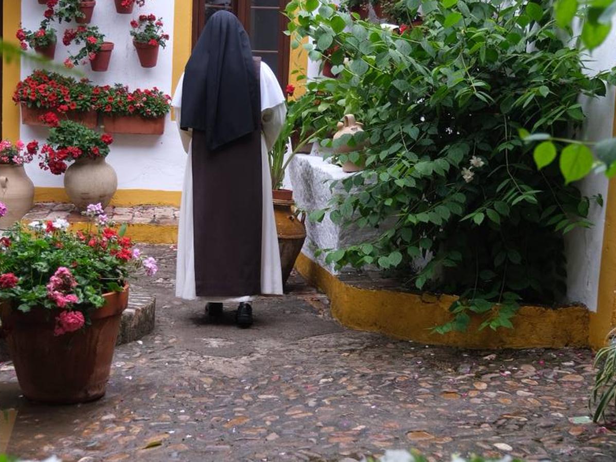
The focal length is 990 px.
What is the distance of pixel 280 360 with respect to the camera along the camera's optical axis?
5132 millimetres

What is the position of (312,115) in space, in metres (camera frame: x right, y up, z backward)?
(0.04, 0.85, -7.33)

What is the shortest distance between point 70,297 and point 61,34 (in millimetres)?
5589

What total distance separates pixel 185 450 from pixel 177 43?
19.8ft

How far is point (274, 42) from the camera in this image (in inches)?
366

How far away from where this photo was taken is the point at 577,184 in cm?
525

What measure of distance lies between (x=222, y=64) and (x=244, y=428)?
100 inches

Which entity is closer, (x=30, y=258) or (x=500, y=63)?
(x=30, y=258)

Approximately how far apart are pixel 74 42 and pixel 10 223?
1.78 metres

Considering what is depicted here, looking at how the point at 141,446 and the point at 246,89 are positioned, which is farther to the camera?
the point at 246,89

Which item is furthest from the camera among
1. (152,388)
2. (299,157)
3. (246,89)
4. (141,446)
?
(299,157)

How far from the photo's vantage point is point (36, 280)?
4.15 meters

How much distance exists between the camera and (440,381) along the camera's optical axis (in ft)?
15.4

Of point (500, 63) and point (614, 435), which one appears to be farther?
point (500, 63)

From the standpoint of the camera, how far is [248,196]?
5.90 meters

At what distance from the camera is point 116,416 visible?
13.6ft

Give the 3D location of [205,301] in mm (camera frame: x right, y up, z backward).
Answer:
(-674, -462, -6501)

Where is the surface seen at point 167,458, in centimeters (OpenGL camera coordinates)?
(-51, -83, -361)

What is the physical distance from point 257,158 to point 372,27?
3.85ft

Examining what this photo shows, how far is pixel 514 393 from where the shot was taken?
176 inches

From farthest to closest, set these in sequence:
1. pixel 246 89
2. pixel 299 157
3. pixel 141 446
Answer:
pixel 299 157, pixel 246 89, pixel 141 446

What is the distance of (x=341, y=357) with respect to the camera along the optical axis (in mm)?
5147

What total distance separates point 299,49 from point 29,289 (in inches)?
216
